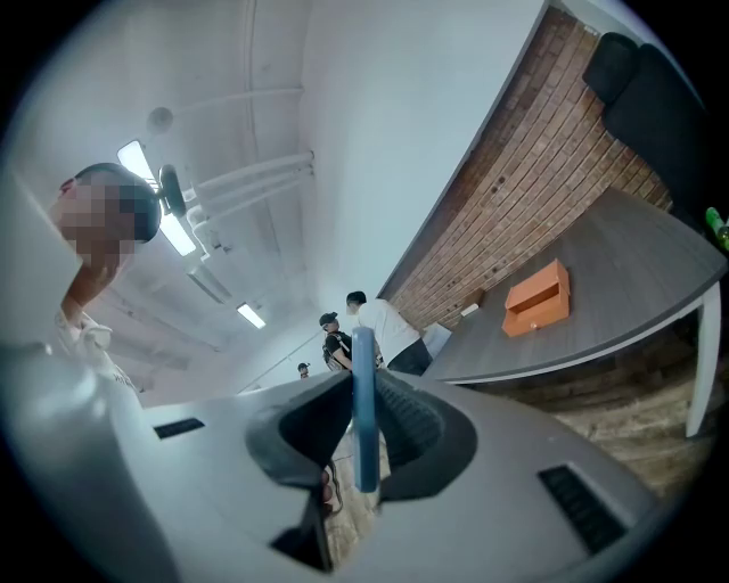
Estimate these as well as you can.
Judging by eye, the point at column 214, row 352 is 3.3 metres from the camera.
Judging by eye, the point at column 306, row 231 is 2.5 metres from the camera.
Judging by eye, the point at column 385, row 231 is 1.4 metres from the camera.
Judging by eye, the point at column 388, row 180 is 1.1 metres from the camera.
Judging by eye, the point at column 434, row 213 is 1.1 metres from the camera.
